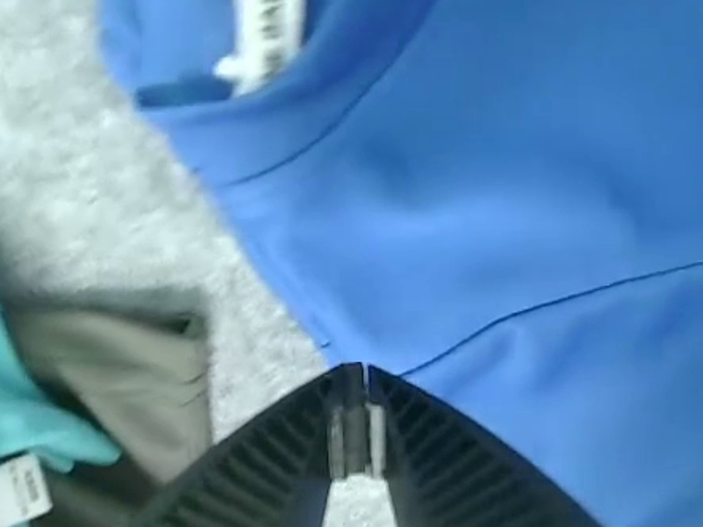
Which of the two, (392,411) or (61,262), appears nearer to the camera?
(392,411)

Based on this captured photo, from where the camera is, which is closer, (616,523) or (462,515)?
(462,515)

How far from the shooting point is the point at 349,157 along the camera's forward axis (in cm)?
14.2

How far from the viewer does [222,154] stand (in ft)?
0.454

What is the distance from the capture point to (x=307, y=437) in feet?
0.359

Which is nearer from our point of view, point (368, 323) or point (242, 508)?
point (242, 508)

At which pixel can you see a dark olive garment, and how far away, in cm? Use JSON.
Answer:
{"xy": [121, 380], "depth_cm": 16.8}

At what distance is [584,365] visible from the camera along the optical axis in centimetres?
17.1

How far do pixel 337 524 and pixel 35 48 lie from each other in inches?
5.60

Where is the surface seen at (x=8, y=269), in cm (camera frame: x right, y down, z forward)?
(-7.6, 0.1, 16.6)

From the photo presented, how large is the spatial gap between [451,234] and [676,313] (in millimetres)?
58

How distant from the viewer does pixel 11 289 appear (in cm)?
16.9

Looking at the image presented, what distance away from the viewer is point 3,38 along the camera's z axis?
0.143 meters

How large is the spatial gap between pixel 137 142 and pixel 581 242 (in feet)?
0.321

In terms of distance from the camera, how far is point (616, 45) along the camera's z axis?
138mm

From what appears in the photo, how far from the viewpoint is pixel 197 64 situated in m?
0.128

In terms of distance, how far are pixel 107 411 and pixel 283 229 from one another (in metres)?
0.063

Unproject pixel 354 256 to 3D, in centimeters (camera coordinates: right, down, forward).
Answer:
(0.1, -0.2, 15.3)
